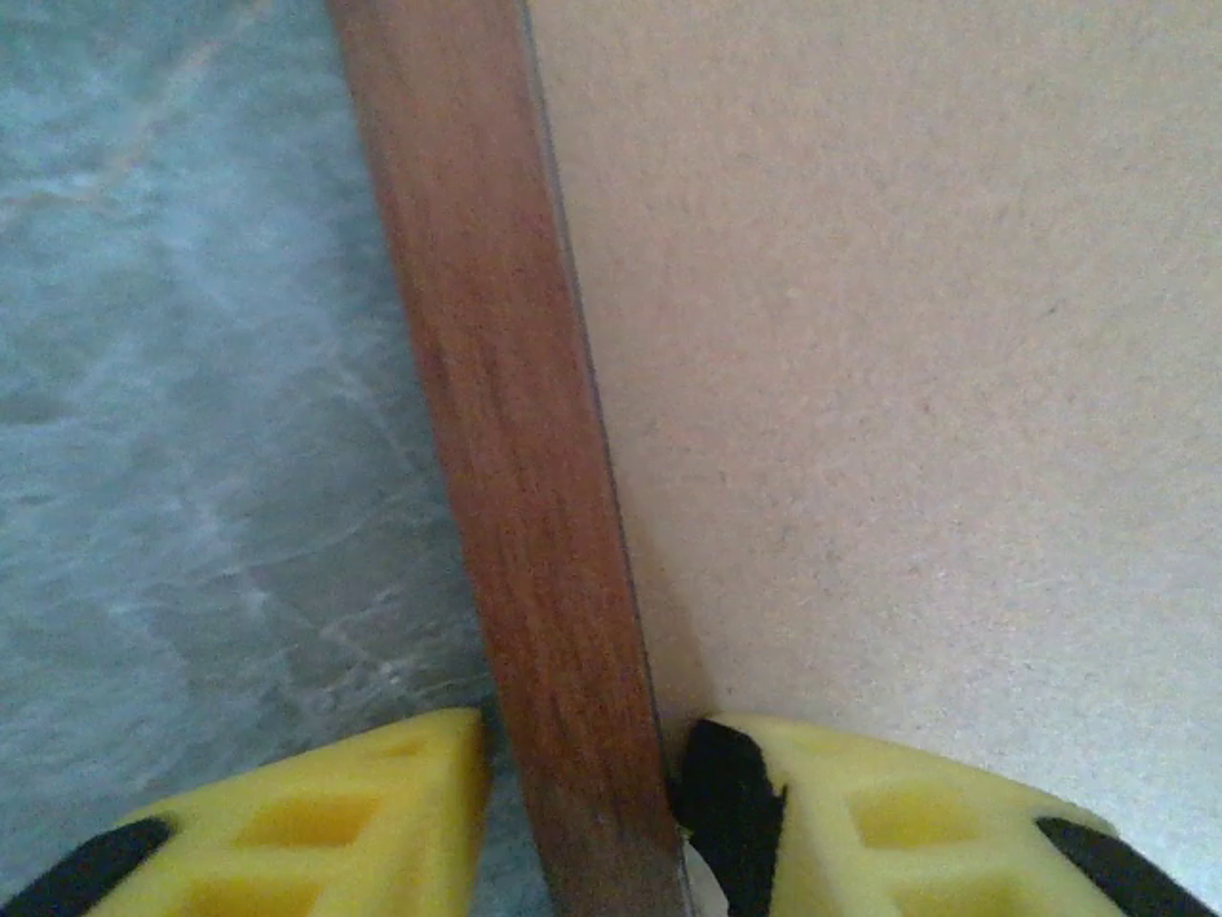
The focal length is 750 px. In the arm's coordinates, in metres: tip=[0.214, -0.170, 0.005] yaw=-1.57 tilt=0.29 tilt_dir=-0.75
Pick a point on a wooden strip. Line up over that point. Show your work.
Wooden strip: at (440, 75)
Spot straight below the gripper: (611, 738)
Error right in the picture ≈ -0.015 m
Error up in the picture ≈ 0.074 m
Picture right, in the arm's axes = (cos(yaw), sin(yaw)) = (cos(-1.57), sin(-1.57)) = (0.001, -1.000)
Picture up, in the arm's axes = (-sin(yaw), cos(yaw)) = (1.000, 0.001)
Move = error right × picture right + error up × picture up = -0.015 × (0.001, -1.000) + 0.074 × (1.000, 0.001) = (0.074, 0.015) m
Goal = tip + move = (0.214, -0.170) + (0.074, 0.015) = (0.288, -0.155) m
Length of the move = √(0.074² + 0.015²) = 0.076 m
Lined up before moving (within 0.02 m)? 0.076 ≥ 0.02, so no
